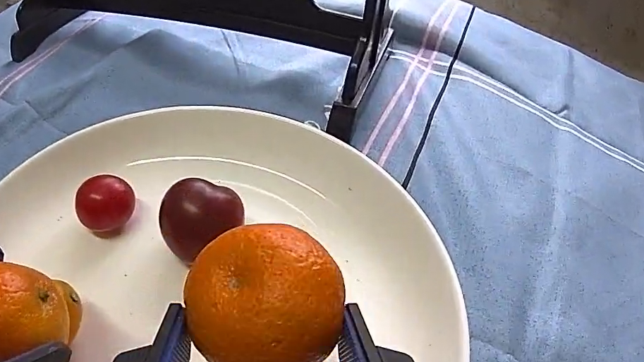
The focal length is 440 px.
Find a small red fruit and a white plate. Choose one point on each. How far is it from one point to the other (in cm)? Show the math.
Small red fruit: at (104, 203), depth ≈ 21.2 cm
White plate: at (404, 233), depth ≈ 20.4 cm
Difference in the image plane ≈ 15.1 cm
Depth difference = 21.2 − 20.4 = 0.8 cm
Total distance = √(difference in the image plane² + depth difference²) = √(15.1² + 0.8²) = 15.1 cm
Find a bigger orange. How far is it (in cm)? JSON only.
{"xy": [264, 300], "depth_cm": 10.2}
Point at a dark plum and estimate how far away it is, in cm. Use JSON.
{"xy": [201, 219], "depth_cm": 19.6}
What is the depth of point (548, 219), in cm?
24.4
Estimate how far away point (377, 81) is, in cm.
33.7
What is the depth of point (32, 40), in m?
0.39
